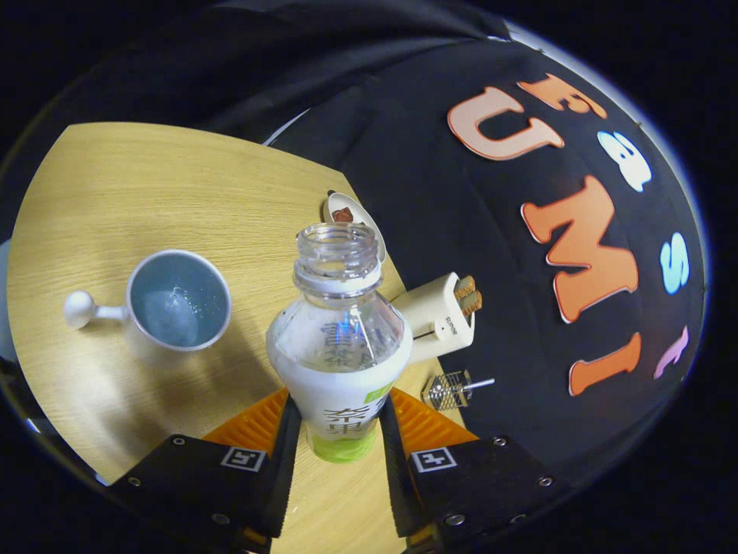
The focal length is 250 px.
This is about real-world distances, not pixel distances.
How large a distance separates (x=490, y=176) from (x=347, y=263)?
68.9 centimetres

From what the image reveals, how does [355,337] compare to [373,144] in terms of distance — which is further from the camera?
[373,144]

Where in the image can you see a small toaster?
[440,317]

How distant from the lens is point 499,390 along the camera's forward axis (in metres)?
0.607

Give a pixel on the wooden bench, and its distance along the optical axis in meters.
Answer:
(151, 192), 0.207 meters

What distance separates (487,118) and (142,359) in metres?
0.954

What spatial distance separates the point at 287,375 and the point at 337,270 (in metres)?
0.050

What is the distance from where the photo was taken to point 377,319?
0.093 m

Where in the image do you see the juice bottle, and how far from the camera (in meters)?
[336,338], 0.085 meters

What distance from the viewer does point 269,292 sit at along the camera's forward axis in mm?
320

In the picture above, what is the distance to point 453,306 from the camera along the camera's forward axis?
1.292ft

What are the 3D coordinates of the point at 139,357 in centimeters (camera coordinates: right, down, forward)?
(-20.6, 8.2, 14.5)

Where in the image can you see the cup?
[178,300]

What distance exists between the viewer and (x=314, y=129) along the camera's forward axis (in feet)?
2.829

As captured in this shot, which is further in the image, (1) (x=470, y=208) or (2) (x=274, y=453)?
(1) (x=470, y=208)

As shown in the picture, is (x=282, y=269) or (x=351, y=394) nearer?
(x=351, y=394)

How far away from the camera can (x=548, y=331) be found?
1.754ft

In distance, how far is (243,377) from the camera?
0.230 m

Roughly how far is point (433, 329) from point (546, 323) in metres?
0.406

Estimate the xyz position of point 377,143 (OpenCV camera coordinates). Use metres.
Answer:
(0.040, -0.525, 0.754)

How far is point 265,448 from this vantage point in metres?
0.071
